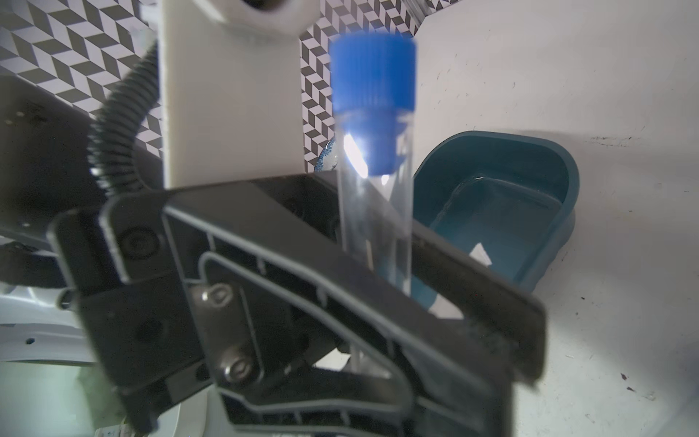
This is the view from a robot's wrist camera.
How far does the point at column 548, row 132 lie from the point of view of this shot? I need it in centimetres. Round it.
27 centimetres.
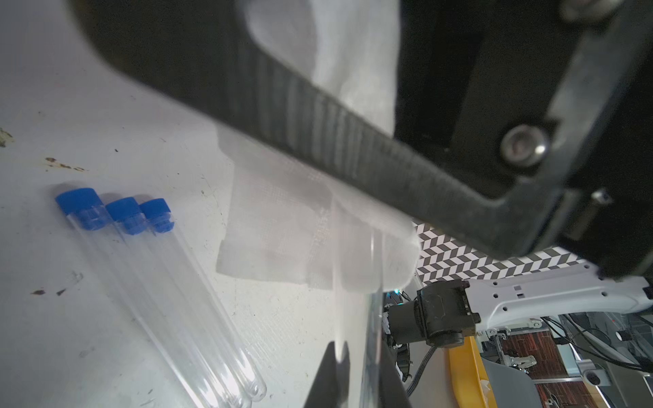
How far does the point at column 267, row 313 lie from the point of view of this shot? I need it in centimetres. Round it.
22 centimetres.
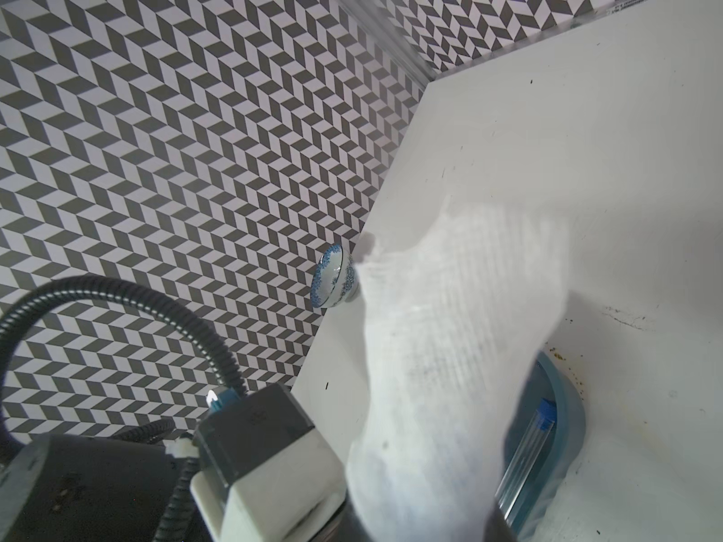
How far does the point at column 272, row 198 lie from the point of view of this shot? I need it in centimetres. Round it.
61 centimetres.
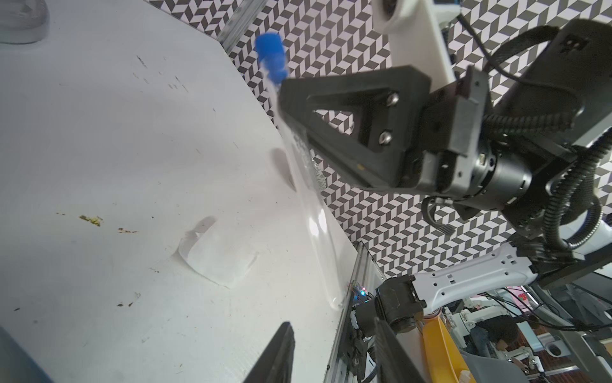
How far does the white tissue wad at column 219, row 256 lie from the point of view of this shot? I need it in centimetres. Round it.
27 centimetres.
